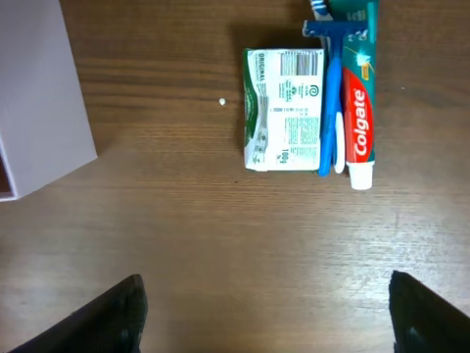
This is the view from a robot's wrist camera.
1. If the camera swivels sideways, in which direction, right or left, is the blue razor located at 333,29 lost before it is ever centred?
left
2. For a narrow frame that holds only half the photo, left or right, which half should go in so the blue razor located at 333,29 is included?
right
